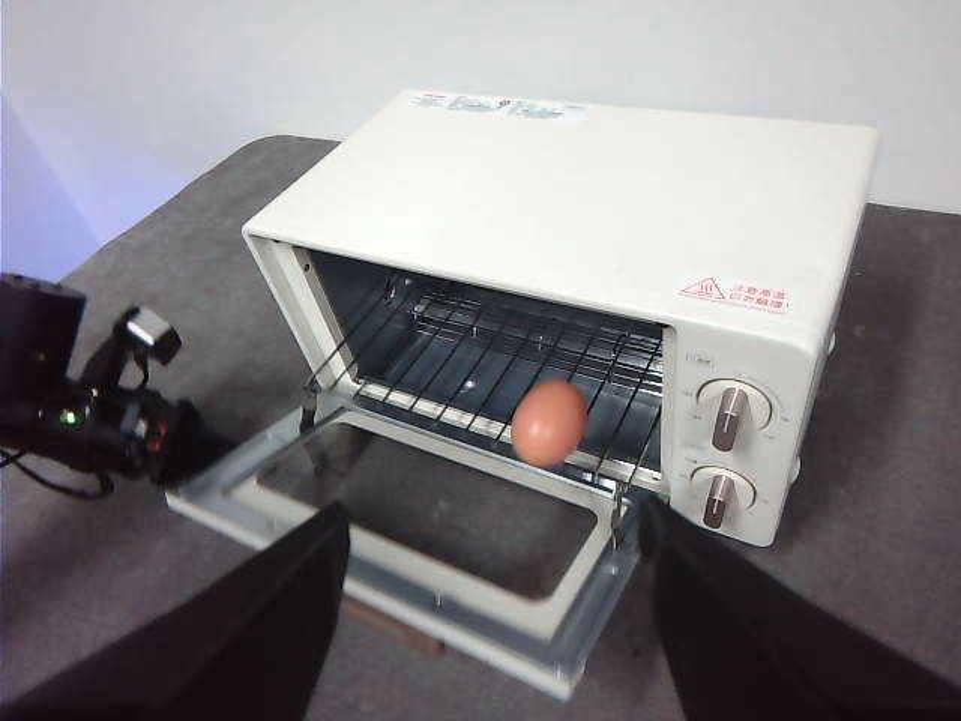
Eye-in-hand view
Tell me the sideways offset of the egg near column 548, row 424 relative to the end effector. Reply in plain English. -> My estimate is 1.4 inches to the right.
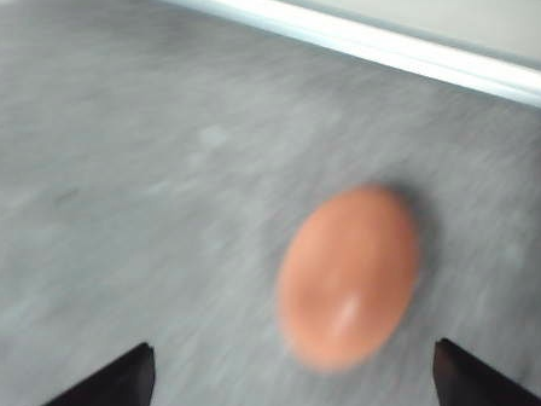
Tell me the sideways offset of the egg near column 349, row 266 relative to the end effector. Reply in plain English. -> My estimate is 0.6 inches to the right.
